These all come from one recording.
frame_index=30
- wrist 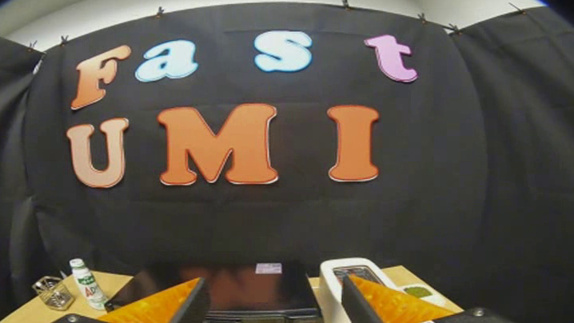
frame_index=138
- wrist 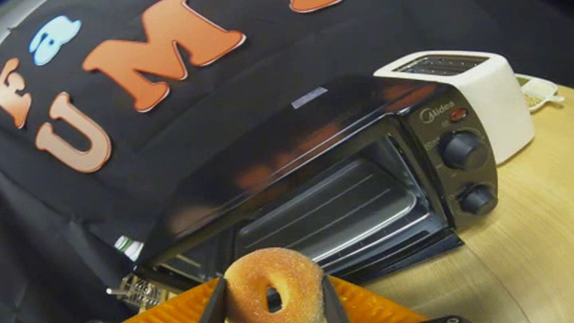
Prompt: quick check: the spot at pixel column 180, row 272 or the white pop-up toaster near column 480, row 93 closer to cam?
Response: The white pop-up toaster near column 480, row 93.

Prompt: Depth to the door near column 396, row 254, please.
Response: That's 9.0in.

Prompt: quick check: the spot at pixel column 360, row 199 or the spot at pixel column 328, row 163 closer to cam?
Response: That's the spot at pixel column 328, row 163.

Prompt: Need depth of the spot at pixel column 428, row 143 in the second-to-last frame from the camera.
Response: Roughly 37.1in.

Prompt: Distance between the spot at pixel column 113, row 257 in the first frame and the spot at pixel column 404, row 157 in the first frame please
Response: Straight line: 49.6in.

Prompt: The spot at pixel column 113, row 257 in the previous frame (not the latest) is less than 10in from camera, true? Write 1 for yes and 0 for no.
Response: 0

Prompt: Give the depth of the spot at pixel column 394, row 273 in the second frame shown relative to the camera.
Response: Approximately 9.5in.

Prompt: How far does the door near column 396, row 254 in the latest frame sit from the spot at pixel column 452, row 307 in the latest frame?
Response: Somewhere around 3.4in.

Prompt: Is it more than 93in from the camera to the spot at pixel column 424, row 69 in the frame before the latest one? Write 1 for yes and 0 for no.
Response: 0

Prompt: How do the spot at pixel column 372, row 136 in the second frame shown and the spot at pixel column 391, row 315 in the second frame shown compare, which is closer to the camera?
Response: The spot at pixel column 391, row 315 in the second frame shown is nearer.

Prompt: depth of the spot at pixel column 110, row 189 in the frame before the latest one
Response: I'd estimate 33.7in.

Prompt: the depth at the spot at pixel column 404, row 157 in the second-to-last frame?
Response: The depth is 36.5in.

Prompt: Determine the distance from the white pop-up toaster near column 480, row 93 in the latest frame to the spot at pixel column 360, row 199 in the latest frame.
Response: My estimate is 7.6in.

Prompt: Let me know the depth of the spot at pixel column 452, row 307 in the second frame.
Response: About 6.3in from the camera.

